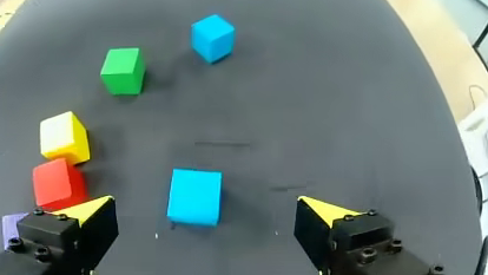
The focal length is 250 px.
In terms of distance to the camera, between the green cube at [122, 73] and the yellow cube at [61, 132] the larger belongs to the green cube.
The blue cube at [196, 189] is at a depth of 14.5 centimetres.
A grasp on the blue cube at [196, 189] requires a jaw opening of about 3.0 centimetres.
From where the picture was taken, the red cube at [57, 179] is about 14.0 centimetres away.
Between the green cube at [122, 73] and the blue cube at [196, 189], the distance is 11.2 centimetres.
